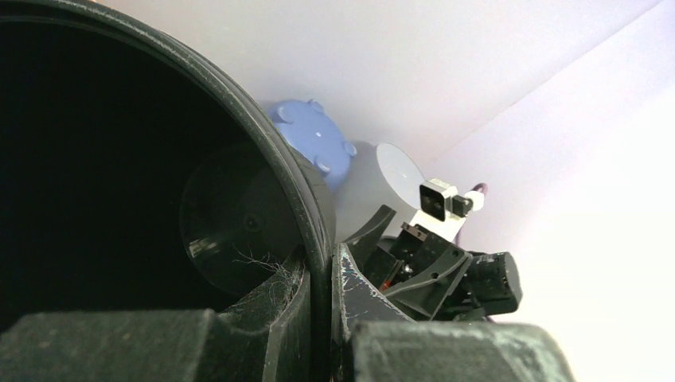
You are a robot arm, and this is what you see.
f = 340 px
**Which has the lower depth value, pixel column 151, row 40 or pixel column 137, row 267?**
pixel column 151, row 40

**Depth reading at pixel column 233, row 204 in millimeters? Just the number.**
195

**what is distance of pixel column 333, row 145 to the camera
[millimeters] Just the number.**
671

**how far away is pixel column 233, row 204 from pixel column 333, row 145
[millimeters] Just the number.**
489

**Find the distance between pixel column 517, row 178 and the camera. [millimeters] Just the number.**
871

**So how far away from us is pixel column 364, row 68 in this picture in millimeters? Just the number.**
710

